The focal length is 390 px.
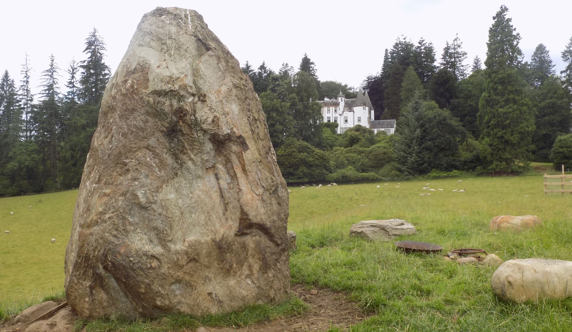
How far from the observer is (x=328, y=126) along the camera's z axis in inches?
2549

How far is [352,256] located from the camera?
7320 mm

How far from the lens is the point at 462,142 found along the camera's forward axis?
41281 mm

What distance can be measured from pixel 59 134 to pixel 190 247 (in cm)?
4414

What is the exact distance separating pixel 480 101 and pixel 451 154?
5726mm

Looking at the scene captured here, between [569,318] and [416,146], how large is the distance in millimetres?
34922

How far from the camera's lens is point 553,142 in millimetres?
42688

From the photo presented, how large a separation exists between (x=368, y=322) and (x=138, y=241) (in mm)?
2909

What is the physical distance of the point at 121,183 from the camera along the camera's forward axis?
15.4ft

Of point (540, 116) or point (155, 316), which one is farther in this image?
point (540, 116)

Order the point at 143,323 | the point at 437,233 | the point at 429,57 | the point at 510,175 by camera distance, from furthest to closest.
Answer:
the point at 429,57 > the point at 510,175 > the point at 437,233 > the point at 143,323

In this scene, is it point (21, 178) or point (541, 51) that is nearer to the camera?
point (21, 178)

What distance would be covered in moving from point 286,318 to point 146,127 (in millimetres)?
3016

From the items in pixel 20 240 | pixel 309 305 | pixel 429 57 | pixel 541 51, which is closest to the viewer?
pixel 309 305

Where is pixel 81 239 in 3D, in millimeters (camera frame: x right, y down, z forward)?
(-2417, 870, 4617)

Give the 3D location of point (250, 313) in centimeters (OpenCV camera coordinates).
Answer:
(-45, 186, 493)

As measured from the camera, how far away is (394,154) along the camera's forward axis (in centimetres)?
3994

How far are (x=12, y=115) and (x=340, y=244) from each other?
46572 millimetres

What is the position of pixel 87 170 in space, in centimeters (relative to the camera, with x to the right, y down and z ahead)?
(-267, 6, 524)

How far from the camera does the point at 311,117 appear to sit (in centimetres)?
4628

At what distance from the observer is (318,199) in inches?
945

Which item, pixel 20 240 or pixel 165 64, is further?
pixel 20 240

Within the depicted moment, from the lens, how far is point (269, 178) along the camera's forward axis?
5.60 meters
